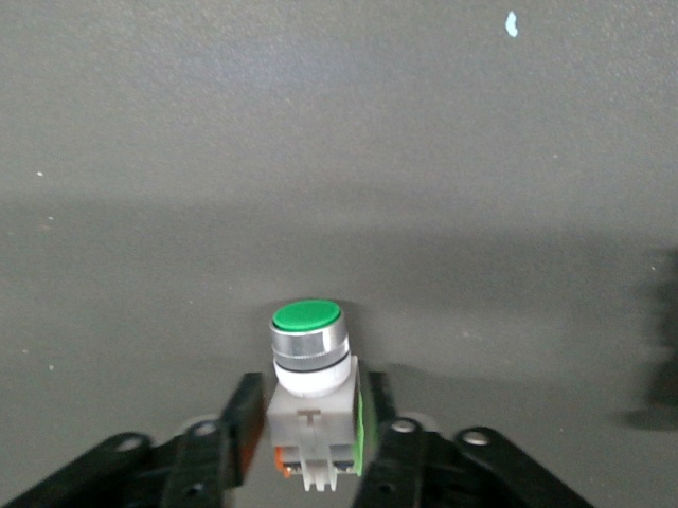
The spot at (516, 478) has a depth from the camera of 9.4 cm.
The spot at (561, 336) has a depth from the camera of 16.1 cm.
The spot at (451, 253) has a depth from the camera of 15.5 cm.
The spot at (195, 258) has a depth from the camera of 16.4 cm.
